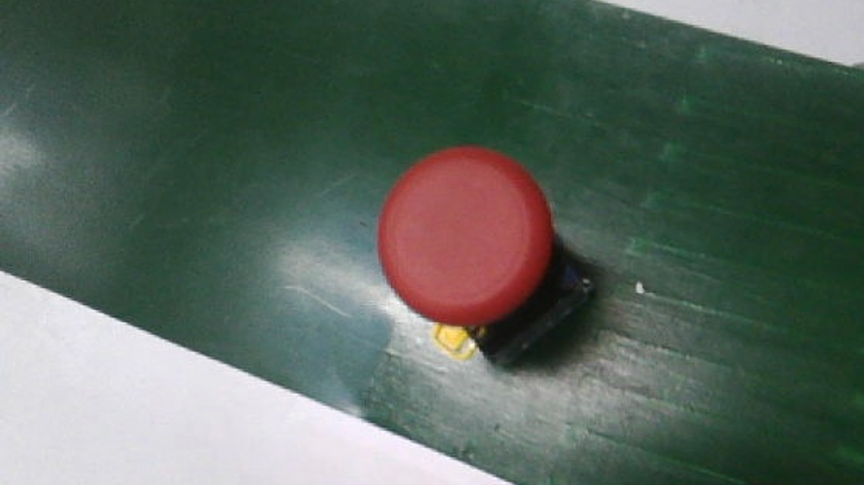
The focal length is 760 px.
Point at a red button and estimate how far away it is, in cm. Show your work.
Location: (467, 234)
Opposite edges: (403, 299), (528, 174)
Size in the image = √((528 − 403)² + (299 − 174)²) = 177 px
Real size ≈ 3.9 cm
Distance from the camera = focal length × real size ÷ size in the image = 760 × 3.9 ÷ 177 = 16.7 cm
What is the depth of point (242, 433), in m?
0.320
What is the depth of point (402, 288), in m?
0.170
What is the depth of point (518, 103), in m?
0.238
